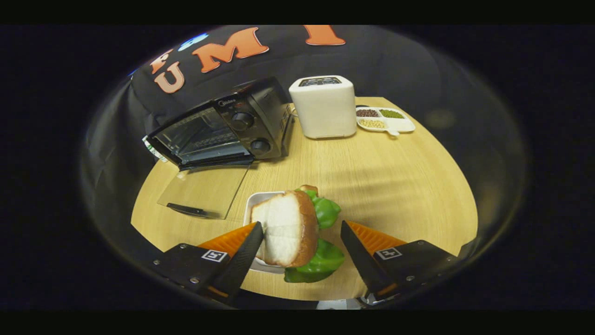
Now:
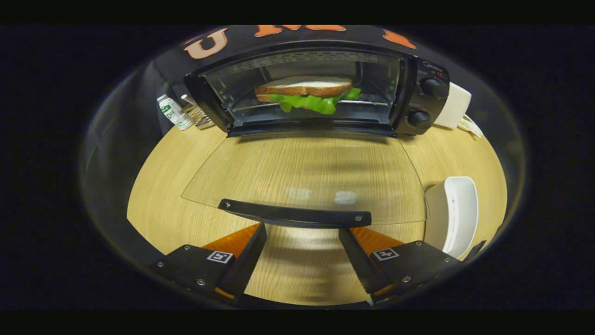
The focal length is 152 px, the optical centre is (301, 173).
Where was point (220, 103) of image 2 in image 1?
[170, 152]
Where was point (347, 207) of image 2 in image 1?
[215, 209]
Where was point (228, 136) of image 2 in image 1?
[181, 170]
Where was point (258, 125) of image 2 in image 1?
[191, 164]
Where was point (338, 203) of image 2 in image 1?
[212, 206]
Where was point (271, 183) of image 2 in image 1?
[192, 196]
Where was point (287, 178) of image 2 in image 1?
[198, 194]
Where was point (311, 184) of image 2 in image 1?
[205, 196]
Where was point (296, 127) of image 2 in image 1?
[206, 163]
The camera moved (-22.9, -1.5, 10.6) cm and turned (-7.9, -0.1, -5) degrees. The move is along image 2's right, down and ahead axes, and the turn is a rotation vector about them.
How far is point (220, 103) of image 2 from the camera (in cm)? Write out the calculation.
In image 1: (170, 152)
Lens distortion: too large to triangulate
Depth by eye ≈ 19.6 cm
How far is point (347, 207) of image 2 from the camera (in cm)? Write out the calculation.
In image 1: (215, 209)
Lens distortion: too large to triangulate
Depth by eye ≈ 16.6 cm
